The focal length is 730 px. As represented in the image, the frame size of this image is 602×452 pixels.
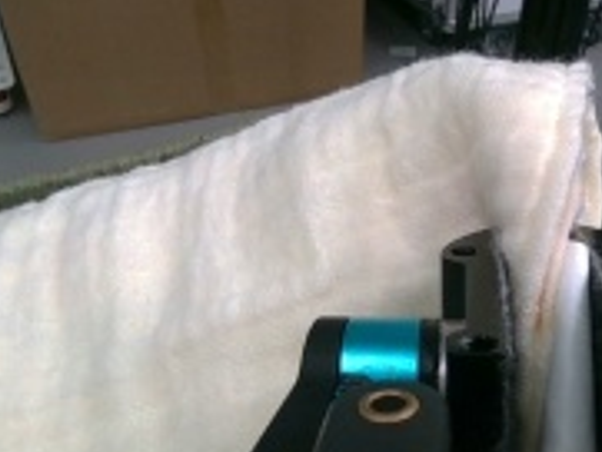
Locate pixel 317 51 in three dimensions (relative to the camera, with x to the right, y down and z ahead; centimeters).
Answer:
(4.8, -41.3, 177.0)

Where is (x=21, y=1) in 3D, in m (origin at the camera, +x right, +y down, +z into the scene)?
(-0.524, -0.434, 1.578)

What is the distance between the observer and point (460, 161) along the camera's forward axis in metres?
0.14

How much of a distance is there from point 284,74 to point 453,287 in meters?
1.73

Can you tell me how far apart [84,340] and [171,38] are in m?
1.57

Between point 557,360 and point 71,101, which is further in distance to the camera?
point 71,101

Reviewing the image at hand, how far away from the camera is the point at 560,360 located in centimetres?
8.8

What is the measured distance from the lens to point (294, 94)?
6.001 feet

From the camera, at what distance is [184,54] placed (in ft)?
5.60

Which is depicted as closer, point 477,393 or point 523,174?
point 477,393

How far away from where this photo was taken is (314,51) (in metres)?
1.77

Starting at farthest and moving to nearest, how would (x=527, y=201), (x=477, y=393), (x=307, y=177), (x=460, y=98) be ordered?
(x=307, y=177)
(x=460, y=98)
(x=527, y=201)
(x=477, y=393)

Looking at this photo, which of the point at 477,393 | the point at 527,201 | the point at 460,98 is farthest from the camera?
the point at 460,98

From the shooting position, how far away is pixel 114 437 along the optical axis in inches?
6.75

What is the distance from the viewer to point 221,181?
0.590ft

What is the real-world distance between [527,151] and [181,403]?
0.10 metres

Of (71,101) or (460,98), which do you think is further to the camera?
(71,101)

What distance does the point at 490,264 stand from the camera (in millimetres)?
97

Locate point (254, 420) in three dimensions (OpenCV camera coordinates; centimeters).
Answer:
(-1.0, 4.3, 16.5)

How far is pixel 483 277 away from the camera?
0.09m

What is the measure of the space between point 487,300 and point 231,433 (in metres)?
0.10

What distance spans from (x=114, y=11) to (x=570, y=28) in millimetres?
950

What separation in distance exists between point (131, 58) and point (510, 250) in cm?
166.5
